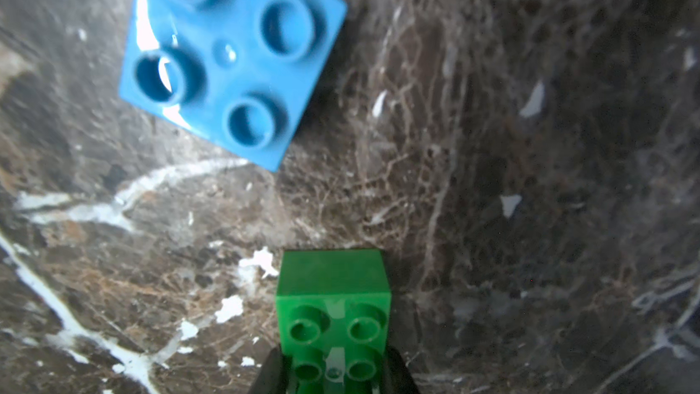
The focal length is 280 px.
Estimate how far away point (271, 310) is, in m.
0.10
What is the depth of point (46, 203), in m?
0.08
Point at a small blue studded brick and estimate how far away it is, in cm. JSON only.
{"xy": [235, 22], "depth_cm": 4.9}
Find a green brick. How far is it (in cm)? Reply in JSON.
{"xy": [333, 292], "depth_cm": 7.8}
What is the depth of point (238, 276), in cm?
9.7
